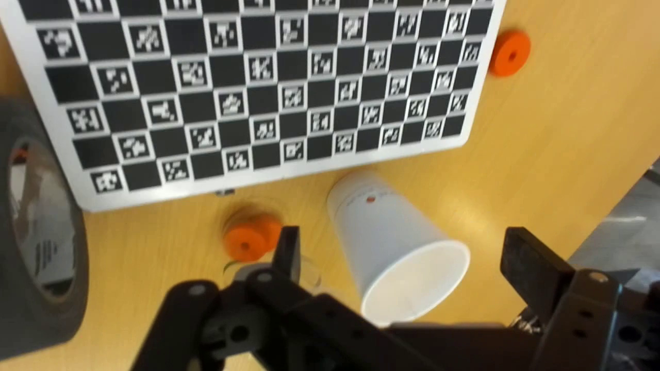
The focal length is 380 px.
I need the length of the white cup at pixel column 381, row 227. Measure in cm. Round it. Approximately 12 cm.
will need to grip the white cup at pixel column 381, row 227, how wide is it
Measure in cm. Round it. Approximately 7 cm.
What's the camera's distance to the white cup at pixel column 381, row 227 (cm)? Round it. Approximately 27 cm.
